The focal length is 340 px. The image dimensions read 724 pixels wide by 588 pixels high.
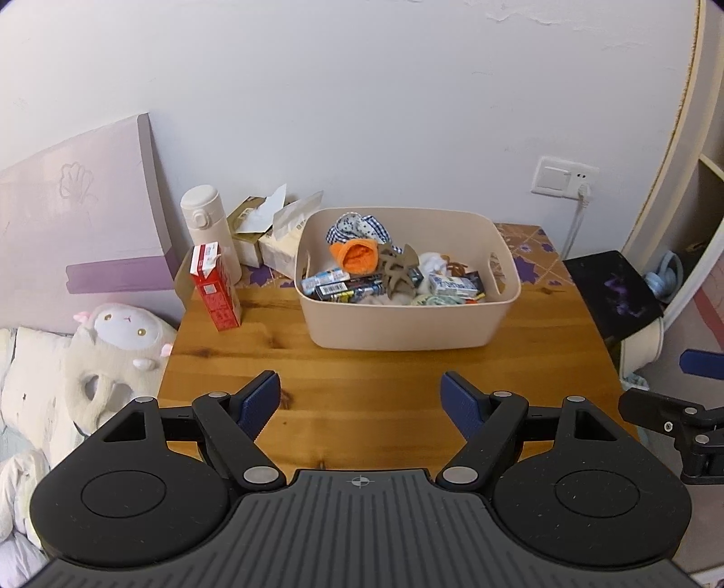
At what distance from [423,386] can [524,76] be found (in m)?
0.532

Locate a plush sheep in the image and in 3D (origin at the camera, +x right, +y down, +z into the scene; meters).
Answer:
[118, 334], at (-0.468, 0.067, 0.527)

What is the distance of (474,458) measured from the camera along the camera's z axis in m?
0.066

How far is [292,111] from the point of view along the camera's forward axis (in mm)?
508

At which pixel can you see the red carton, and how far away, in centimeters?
(216, 289), 43.4 centimeters

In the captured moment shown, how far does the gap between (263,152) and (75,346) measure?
1.800ft

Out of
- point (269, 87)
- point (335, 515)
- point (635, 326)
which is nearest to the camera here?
point (335, 515)

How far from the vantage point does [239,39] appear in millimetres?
396

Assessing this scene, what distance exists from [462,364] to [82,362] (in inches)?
27.30

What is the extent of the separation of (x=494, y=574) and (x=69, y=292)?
1.013m

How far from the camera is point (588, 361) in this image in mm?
465

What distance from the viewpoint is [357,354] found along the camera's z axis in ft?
1.551

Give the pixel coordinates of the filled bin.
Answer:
[407,326]

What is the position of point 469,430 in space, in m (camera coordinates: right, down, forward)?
(0.037, 0.045, 0.107)

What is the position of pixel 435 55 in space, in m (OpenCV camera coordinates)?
(0.112, -0.377, 0.415)

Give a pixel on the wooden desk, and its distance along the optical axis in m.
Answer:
(362, 362), 0.466 m

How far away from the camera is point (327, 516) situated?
50mm

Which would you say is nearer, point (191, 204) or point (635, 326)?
point (191, 204)

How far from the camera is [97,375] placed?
47.2 cm

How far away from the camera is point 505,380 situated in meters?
0.447

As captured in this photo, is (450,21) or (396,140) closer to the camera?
(450,21)
